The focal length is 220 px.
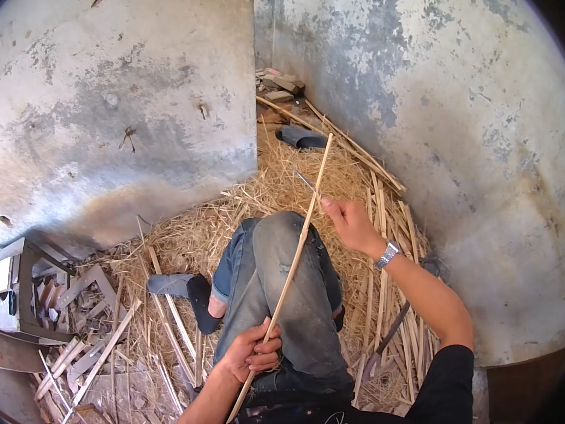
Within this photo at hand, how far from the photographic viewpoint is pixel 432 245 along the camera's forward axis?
3.013ft

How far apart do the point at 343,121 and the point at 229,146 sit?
0.828m

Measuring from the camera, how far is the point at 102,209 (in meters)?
0.666

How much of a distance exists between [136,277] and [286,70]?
187.7 centimetres

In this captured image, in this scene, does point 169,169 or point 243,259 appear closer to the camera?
point 243,259

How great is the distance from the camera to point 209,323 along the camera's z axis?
0.673 meters

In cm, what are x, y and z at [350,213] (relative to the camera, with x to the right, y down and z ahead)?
(12.3, 0.3, 38.1)

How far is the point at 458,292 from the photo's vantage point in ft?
2.554

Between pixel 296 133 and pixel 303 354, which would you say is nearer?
pixel 303 354

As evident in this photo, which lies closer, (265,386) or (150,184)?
(265,386)

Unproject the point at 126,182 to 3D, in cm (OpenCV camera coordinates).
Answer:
(-57.4, -11.1, 65.4)

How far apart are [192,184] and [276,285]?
63.1 cm

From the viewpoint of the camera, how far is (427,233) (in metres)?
0.913

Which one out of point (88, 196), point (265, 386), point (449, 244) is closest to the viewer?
point (265, 386)

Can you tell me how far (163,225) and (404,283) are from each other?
0.986 metres

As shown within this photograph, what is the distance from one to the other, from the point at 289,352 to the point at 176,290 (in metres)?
0.590

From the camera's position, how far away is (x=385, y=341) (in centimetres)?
71.4

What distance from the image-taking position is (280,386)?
35.8cm

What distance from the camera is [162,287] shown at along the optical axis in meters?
0.748

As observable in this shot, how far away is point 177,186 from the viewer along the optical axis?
0.812 meters

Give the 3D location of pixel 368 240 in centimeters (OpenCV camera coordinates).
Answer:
(15.3, 5.0, 36.4)

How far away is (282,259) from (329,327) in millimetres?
183

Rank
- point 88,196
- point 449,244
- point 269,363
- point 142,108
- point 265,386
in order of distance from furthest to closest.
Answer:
point 449,244, point 88,196, point 142,108, point 265,386, point 269,363
